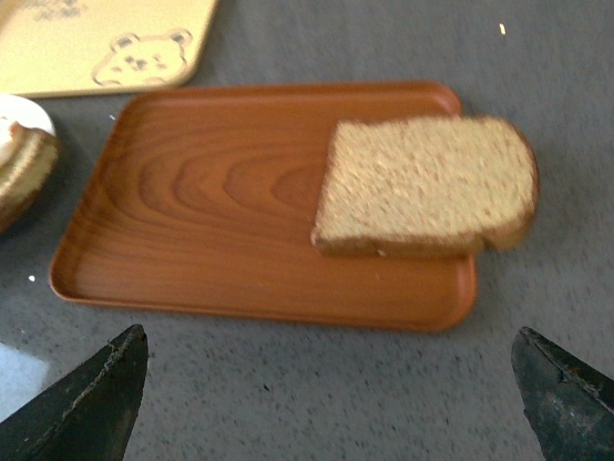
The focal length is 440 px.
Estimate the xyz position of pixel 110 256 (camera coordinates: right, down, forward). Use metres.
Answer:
(-0.154, 0.020, 0.340)

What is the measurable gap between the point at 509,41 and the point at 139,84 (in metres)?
0.36

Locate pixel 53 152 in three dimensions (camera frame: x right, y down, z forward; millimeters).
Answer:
(-205, -63, 350)

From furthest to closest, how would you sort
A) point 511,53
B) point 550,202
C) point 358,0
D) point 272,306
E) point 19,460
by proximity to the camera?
point 358,0 → point 511,53 → point 550,202 → point 272,306 → point 19,460

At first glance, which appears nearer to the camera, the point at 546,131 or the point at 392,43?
the point at 546,131

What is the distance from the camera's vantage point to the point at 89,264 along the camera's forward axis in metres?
0.34

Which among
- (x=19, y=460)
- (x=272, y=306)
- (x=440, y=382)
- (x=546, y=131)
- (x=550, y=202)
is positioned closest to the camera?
(x=19, y=460)

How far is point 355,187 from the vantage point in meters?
0.33

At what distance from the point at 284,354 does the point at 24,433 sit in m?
0.23

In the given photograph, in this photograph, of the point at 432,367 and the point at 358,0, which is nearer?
the point at 432,367

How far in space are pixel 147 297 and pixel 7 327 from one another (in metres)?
0.11

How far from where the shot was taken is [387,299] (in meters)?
0.29

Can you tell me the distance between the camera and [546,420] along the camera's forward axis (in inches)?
3.47

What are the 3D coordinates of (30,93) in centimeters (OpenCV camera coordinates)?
(-29.4, -14.6, 46.0)

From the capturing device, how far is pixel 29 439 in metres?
0.06

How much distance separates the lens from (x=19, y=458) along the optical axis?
59mm

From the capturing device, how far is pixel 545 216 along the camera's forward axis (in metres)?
0.32

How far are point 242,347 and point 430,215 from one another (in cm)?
15.3

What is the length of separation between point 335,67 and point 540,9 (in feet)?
0.69

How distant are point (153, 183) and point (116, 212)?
1.53 inches

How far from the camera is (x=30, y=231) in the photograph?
1.198ft

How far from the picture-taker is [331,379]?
272mm

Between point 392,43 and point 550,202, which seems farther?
point 392,43
